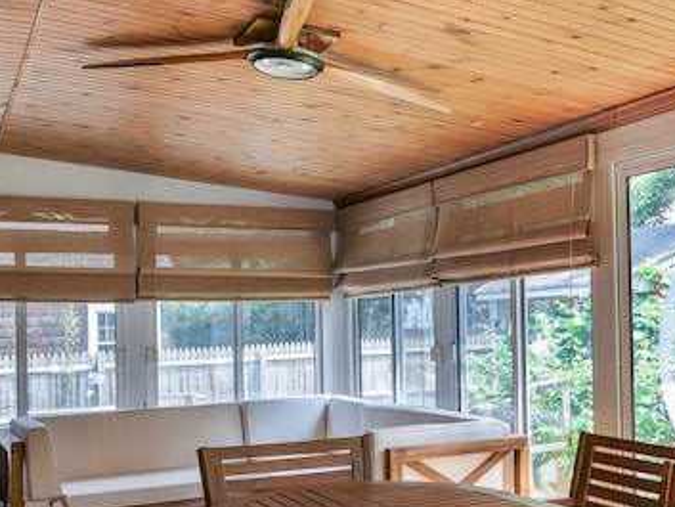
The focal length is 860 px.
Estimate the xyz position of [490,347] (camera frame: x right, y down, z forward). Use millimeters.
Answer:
(950, 581, 5246)

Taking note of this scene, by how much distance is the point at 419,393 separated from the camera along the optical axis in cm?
600

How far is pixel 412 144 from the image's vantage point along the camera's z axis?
16.7 feet

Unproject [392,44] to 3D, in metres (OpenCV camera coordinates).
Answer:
(0.23, -0.86, 3.60)

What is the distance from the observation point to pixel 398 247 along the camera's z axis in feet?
19.5

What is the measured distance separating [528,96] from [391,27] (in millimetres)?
983

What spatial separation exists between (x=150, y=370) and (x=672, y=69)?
4238mm

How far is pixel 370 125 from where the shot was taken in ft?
15.9

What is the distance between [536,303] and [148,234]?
2940 millimetres

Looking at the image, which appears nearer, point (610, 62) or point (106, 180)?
point (610, 62)

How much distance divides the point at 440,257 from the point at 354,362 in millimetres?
1716

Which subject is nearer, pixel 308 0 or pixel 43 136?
pixel 308 0

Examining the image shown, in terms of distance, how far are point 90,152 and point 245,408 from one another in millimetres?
2038

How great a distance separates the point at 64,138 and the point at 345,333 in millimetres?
2620

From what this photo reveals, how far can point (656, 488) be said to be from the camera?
2401mm

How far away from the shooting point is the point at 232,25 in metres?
3.55

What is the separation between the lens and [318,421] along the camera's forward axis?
6.26m

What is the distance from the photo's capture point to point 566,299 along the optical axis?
4593mm

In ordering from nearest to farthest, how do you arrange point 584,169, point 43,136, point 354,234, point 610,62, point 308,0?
point 308,0
point 610,62
point 584,169
point 43,136
point 354,234

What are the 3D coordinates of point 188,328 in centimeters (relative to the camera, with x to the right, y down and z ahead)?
(-112, 57, 652)

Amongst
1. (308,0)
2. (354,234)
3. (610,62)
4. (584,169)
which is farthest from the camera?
(354,234)

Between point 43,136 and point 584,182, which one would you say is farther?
point 43,136

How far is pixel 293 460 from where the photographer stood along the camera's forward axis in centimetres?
296
